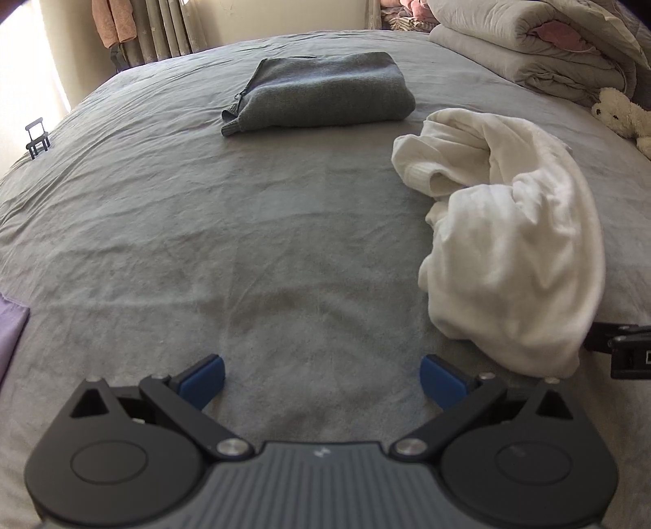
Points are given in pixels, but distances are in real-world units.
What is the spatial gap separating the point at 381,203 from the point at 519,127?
0.432ft

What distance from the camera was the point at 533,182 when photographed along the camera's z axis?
0.444 ft

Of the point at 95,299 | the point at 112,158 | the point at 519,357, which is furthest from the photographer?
the point at 112,158

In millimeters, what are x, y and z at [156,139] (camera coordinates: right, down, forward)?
(-235, -210, 350)

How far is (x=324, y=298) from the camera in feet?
0.566

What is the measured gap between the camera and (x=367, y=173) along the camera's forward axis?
0.806 feet

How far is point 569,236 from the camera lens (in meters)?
0.117

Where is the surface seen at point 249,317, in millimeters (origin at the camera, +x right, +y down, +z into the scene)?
(-41, 17, 168)

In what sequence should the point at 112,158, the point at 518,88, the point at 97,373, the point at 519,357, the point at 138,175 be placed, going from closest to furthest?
the point at 519,357
the point at 97,373
the point at 138,175
the point at 112,158
the point at 518,88

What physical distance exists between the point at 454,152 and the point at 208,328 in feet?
0.704

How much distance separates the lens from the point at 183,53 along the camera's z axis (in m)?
1.593

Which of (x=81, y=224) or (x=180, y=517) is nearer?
(x=180, y=517)

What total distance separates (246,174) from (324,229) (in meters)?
0.107

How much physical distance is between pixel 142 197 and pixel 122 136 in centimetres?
26.3

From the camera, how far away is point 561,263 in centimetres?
11.6

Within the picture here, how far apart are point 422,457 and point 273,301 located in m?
0.131

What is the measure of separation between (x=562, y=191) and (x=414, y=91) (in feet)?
1.168

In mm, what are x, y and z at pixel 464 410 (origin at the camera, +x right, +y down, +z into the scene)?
(39, 34, 72)

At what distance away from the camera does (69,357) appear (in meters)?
0.155

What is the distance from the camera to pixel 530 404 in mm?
67

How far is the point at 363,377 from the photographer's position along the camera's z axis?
14.3 centimetres

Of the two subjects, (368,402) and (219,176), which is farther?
(219,176)

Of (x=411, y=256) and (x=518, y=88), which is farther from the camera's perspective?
(x=518, y=88)
